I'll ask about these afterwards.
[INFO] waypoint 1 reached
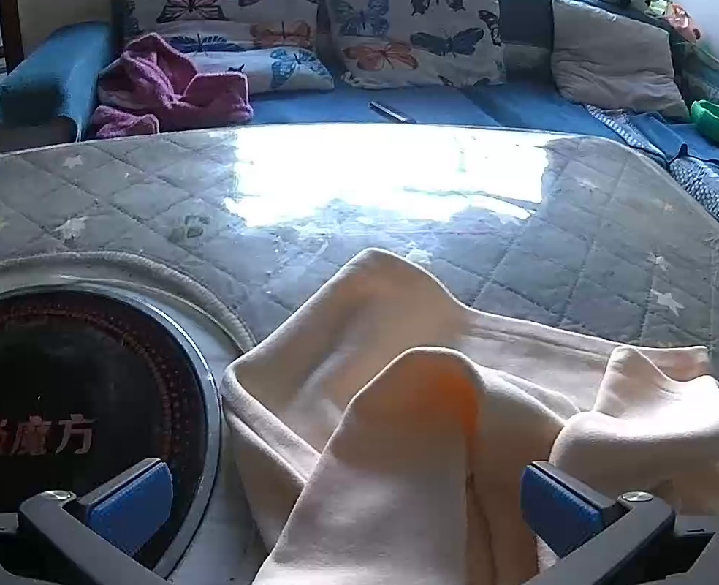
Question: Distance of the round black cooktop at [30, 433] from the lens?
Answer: It's about 216 mm away.

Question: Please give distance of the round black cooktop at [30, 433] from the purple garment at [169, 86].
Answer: It comes to 1197 mm.

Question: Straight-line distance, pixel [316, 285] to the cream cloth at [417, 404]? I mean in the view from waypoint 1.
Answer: About 128 mm.

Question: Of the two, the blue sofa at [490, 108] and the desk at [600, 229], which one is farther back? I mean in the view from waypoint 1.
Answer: The blue sofa, I'd say.

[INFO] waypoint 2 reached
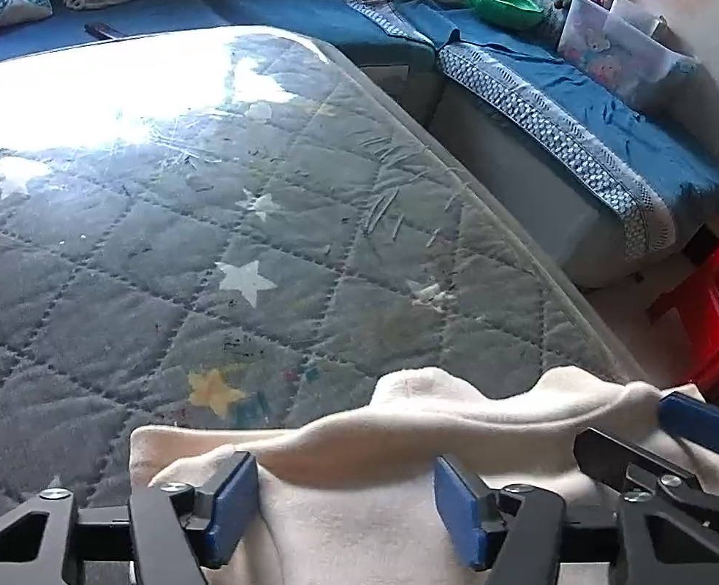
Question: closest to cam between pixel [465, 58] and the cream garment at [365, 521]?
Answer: It looks like the cream garment at [365, 521] is nearer.

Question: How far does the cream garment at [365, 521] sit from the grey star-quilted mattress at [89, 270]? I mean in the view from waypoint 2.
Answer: Straight line: 162 mm.

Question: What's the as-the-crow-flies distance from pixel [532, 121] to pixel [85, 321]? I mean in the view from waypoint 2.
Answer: 1325 mm or so.

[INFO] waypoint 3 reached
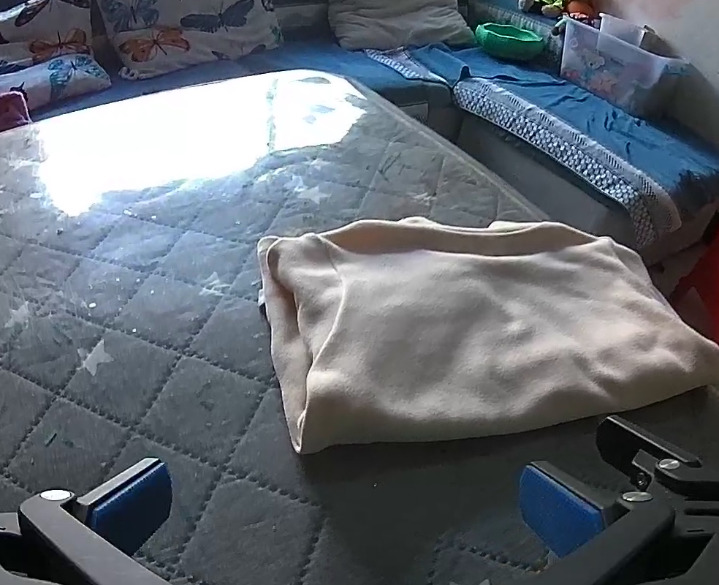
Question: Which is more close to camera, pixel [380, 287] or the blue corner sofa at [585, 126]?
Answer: Pixel [380, 287].

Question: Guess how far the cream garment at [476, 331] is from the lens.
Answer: Depth: 295 mm.

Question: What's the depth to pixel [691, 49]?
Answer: Looks like 1595 mm.

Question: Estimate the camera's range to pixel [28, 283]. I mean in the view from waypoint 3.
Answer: It's roughly 318 mm from the lens.

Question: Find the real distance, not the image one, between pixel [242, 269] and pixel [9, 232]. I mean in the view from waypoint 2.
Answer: Close to 121 mm.

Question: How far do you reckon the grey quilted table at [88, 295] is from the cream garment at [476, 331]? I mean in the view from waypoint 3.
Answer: 238 mm

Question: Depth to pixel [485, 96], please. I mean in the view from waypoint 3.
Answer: Close to 1627 mm.

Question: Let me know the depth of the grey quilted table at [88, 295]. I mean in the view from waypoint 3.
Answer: About 314 mm.

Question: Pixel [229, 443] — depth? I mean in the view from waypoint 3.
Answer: Estimated at 248 mm.

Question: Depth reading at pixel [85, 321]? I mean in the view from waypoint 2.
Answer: Close to 205 mm.

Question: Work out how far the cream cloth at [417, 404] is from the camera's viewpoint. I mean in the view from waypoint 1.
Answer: Close to 203 mm.

